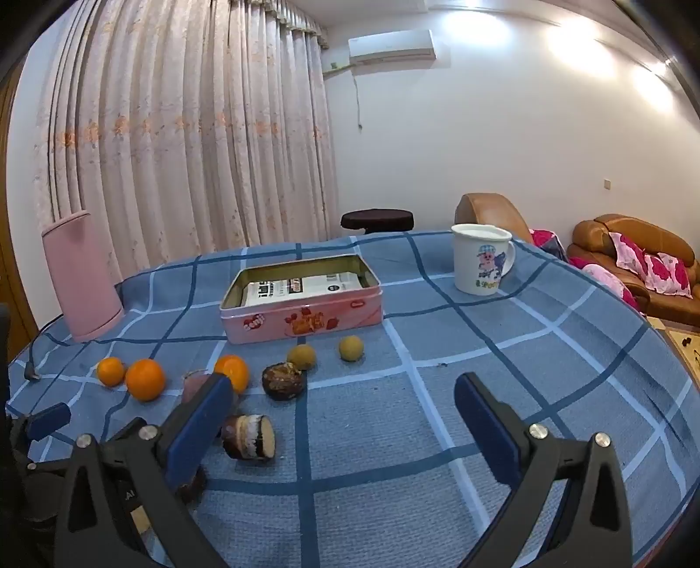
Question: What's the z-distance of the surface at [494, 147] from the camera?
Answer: Around 185.7 cm.

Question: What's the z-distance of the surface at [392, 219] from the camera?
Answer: Around 205.4 cm.

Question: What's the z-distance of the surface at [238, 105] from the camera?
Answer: Around 123.2 cm.

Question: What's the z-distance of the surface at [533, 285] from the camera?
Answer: Around 34.0 cm.

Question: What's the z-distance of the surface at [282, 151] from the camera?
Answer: Around 178.5 cm.

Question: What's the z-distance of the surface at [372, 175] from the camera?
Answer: Around 244.2 cm.

